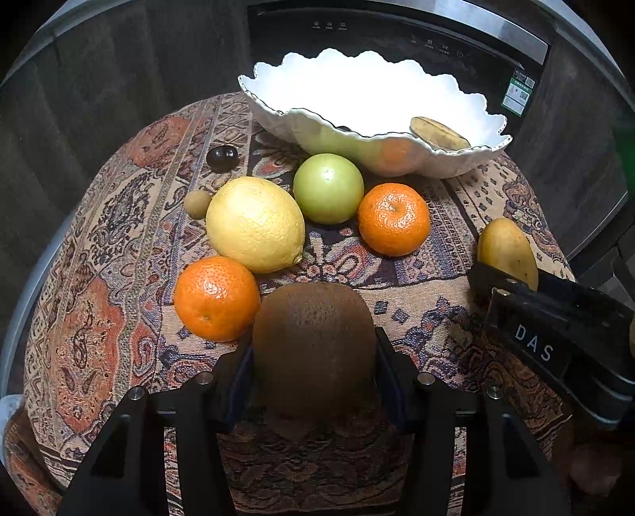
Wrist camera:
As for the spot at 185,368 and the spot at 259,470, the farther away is the spot at 185,368.
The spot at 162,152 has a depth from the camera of two hundred thirty-two millimetres.
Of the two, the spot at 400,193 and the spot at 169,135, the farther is the spot at 169,135.
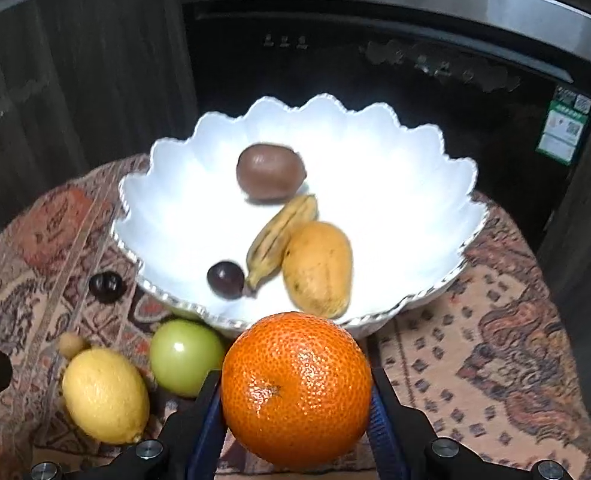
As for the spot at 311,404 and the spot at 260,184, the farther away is the spot at 260,184.
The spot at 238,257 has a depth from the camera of three hundred millimetres.
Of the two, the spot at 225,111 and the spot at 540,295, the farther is the spot at 225,111.
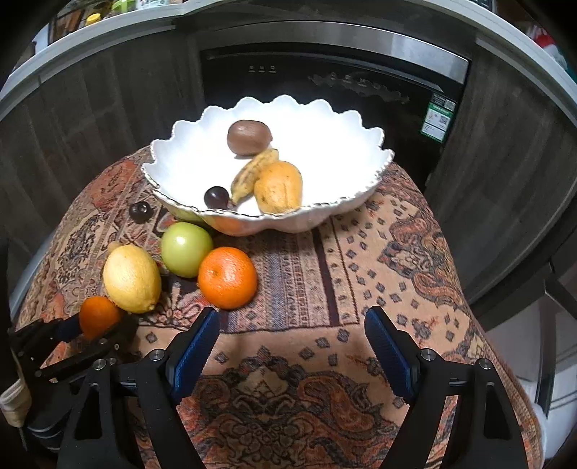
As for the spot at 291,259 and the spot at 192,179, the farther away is the spot at 192,179.
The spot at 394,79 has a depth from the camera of two hundred sixty-six millimetres.
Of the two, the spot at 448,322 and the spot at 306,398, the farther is the spot at 448,322.
